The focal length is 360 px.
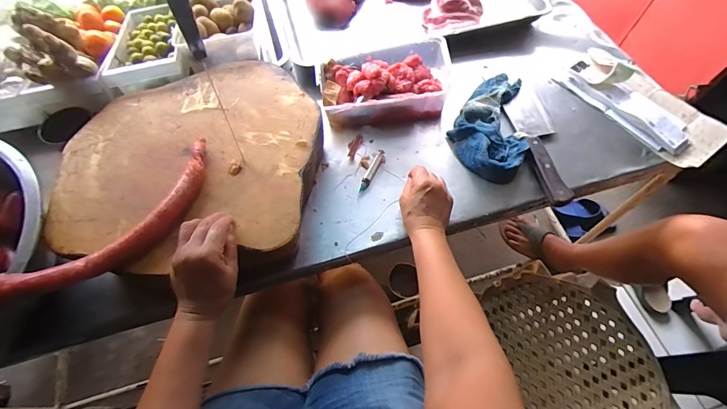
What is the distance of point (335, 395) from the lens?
0.50m

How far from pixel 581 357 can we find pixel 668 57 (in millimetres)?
1070

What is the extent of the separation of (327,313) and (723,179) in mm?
1648

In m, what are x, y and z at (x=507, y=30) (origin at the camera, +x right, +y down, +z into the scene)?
(0.337, -0.408, 0.842)

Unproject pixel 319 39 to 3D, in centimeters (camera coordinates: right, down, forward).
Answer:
(-10.2, -38.0, 82.8)

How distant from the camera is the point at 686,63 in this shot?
1.11 m

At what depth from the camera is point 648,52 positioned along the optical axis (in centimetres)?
126.2

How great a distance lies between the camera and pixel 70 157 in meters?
0.57

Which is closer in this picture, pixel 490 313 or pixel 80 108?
pixel 80 108

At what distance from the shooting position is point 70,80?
2.036 feet

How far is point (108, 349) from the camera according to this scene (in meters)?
1.21

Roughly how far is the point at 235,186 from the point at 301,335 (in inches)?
10.83

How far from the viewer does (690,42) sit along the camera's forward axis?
1100 millimetres

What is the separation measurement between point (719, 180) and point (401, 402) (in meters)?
1.65

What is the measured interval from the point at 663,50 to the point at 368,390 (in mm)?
1444

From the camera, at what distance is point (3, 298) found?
1.408 ft

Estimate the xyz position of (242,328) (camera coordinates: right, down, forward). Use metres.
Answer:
(-0.195, 0.199, 0.579)

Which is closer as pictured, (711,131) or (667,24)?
(711,131)

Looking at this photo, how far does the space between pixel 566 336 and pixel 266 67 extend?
2.667 ft

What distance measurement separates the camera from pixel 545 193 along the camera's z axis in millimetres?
605

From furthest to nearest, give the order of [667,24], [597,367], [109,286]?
[667,24] > [597,367] > [109,286]

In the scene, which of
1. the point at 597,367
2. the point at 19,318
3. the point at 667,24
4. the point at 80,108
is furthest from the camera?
the point at 667,24
